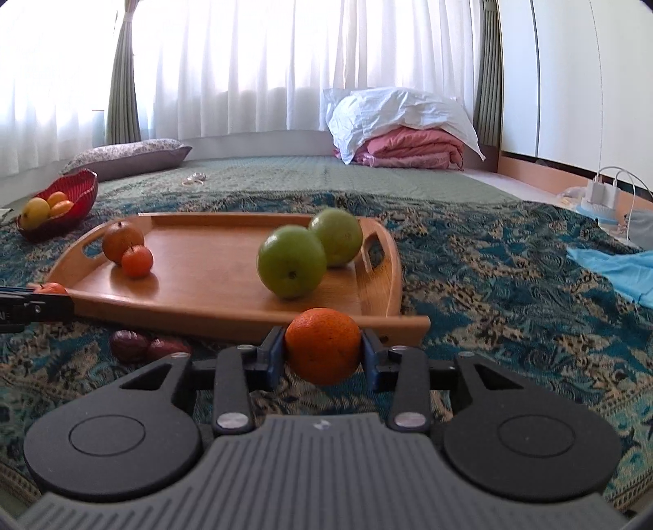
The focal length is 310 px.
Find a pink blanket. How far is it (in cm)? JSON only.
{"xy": [404, 146], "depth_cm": 128.1}
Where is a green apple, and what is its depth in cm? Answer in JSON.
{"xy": [291, 262], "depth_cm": 23.2}
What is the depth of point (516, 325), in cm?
22.2
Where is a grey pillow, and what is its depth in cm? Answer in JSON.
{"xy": [118, 160], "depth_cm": 114.5}
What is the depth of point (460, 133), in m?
1.279
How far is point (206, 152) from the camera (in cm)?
167.2
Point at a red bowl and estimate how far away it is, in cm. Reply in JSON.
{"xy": [80, 186], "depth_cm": 52.5}
